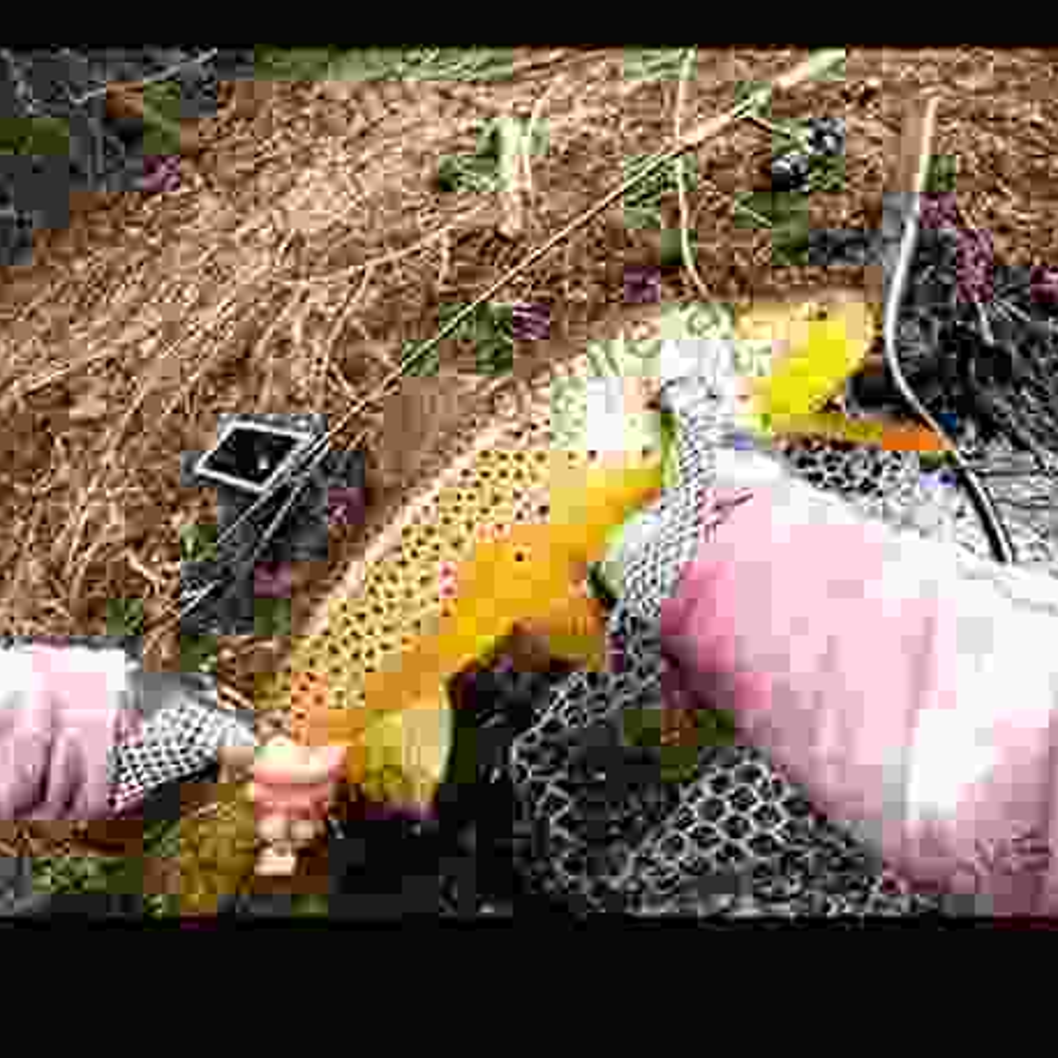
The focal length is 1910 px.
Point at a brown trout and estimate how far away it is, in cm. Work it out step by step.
Pixel: (509, 548)
Edges: (148, 874), (848, 292)
Size in pixels = √((848 - 148)² + (874 - 292)²) = 910 px
Actual size ≈ 56.0 cm
Depth = focal length · actual size / size in pixels = 1910 · 56.0 / 910 = 117.5 cm
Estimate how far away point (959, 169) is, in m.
1.184
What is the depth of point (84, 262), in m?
1.242
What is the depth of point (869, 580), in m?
1.075
